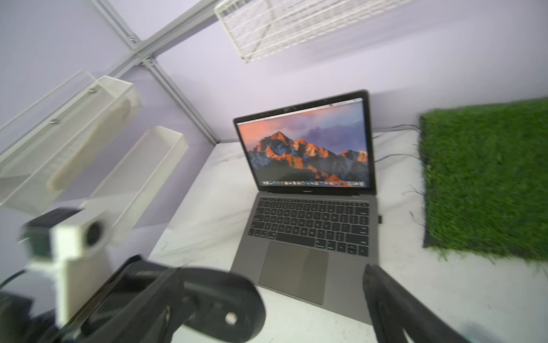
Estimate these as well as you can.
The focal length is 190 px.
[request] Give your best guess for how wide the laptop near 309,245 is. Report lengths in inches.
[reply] 11.8 in wide.
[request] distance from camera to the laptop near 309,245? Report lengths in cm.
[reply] I'd estimate 40.4 cm.
